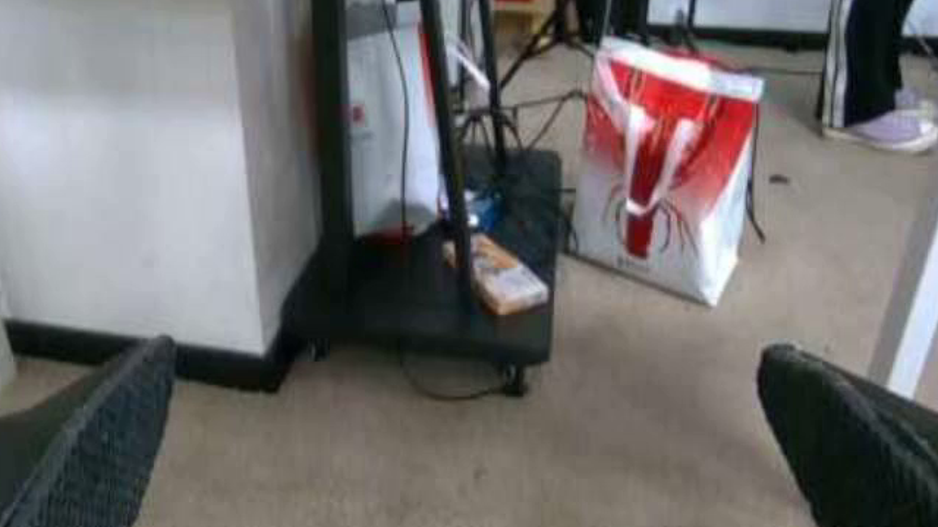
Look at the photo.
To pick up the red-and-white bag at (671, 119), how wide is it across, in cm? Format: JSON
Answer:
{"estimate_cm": 28.0}
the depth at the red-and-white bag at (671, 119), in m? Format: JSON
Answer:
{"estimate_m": 1.205}
